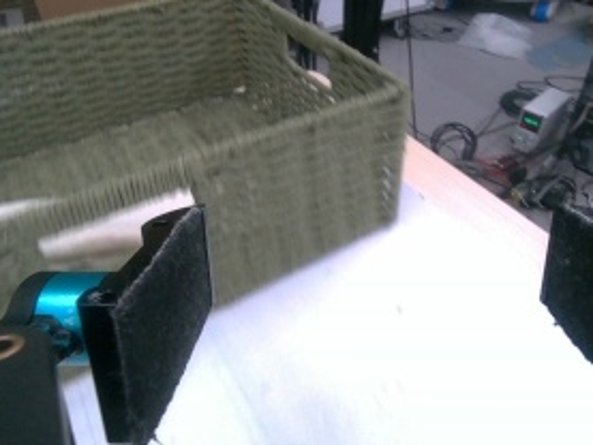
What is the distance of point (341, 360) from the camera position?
0.949 ft

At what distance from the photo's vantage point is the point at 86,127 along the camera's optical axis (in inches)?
18.44

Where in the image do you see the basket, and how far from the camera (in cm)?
(144, 118), 49.4 cm

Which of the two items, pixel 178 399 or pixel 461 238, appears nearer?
pixel 178 399

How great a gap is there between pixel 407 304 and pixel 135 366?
26.8 cm

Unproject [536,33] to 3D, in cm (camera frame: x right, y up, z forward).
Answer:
(119.6, 94.6, 221.8)

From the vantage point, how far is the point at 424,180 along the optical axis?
436mm

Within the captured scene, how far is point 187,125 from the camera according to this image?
19.22 inches

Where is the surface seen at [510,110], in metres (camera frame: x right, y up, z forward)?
(0.810, 0.425, 1.697)

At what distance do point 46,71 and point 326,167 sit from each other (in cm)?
28.6

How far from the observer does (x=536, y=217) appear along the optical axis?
126.4 cm

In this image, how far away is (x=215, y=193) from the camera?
10.58 inches

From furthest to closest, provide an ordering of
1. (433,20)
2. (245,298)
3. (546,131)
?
(433,20) → (546,131) → (245,298)

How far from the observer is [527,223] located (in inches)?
15.08

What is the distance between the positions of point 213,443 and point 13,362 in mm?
225

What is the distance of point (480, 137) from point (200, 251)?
5.420ft

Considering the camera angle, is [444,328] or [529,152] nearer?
[444,328]

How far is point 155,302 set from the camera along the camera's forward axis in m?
0.078
